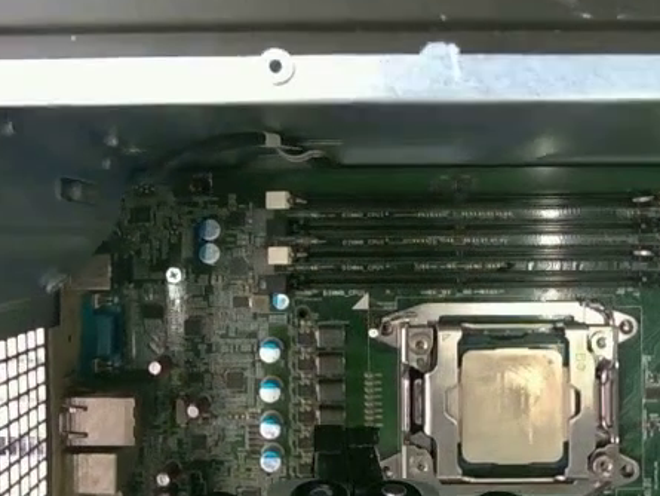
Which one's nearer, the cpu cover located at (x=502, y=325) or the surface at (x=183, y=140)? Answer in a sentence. Of the cpu cover located at (x=502, y=325) and the surface at (x=183, y=140), the one in front from the camera's view is the surface at (x=183, y=140).
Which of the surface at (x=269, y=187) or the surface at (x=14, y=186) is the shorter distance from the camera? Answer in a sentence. For the surface at (x=269, y=187) versus the surface at (x=14, y=186), closer to the camera is the surface at (x=14, y=186).
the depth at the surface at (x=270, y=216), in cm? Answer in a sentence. The distance between the camera and the surface at (x=270, y=216) comes out to 21.6 cm.
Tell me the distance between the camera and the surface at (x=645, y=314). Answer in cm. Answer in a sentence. The estimated depth of the surface at (x=645, y=314) from the camera is 23.6 cm.
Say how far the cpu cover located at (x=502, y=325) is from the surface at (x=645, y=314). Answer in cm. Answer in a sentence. In the real scene, the cpu cover located at (x=502, y=325) and the surface at (x=645, y=314) are separated by 5.8 cm, point to point.
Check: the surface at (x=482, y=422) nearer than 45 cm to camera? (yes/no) yes
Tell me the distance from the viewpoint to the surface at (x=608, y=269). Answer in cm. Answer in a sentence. From the viewpoint of this photo, the surface at (x=608, y=269) is 23.2 cm away.
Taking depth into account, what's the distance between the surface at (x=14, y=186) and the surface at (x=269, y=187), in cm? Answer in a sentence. The 3D distance between the surface at (x=14, y=186) and the surface at (x=269, y=187) comes to 11.9 cm.
